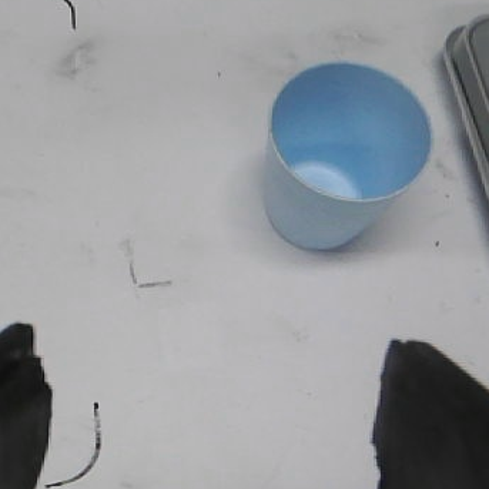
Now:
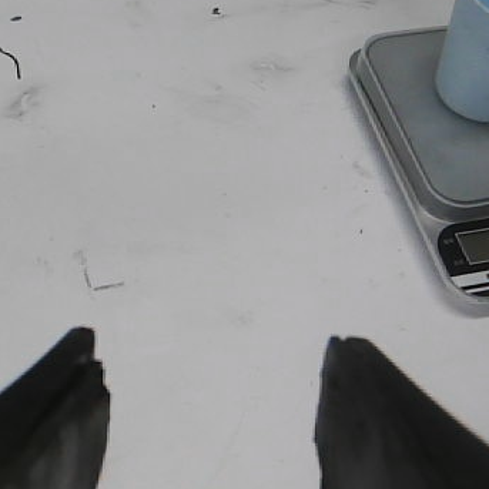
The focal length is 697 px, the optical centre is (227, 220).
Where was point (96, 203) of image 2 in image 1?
[148, 185]
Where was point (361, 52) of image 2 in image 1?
[463, 31]
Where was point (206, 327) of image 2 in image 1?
[256, 340]
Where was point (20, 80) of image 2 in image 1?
[75, 31]
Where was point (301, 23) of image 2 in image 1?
out of view
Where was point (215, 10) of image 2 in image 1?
out of view
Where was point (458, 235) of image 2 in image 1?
out of view
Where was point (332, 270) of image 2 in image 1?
[401, 287]
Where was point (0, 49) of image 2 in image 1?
out of view
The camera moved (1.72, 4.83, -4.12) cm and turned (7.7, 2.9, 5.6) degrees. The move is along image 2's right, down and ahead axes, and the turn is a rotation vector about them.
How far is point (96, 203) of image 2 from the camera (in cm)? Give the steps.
In image 1: (148, 185)
Lens distortion: small
Without the rotation = (148, 185) rotated by (-7.7, -2.9, -5.6) degrees = (113, 289)
Disparity in y = 289 − 203 = 86 px
Pixels from centre = 289 − 220 = 69 px
Depth = (focal length × move down − pixels from centre × move ahead) ÷ disparity = (697 × 4.83 − 69 × (-4.12)) ÷ 86 = (3366.51 − (-284.28)) ÷ 86 = 3650.79 ÷ 86 = 42.5 cm
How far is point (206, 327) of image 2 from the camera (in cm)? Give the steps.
In image 1: (256, 340)
Lens distortion: small
Without the rotation = (256, 340) rotated by (-7.7, -2.9, -5.6) degrees = (238, 437)
Disparity in y = 437 − 327 = 110 px
Pixels from centre = 437 − 220 = 217 px
Depth = (focal length × move down − pixels from centre × move ahead) ÷ disparity = (697 × 4.83 − 217 × (-4.12)) ÷ 110 = (3366.51 − (-894.04)) ÷ 110 = 4260.55 ÷ 110 = 38.7 cm
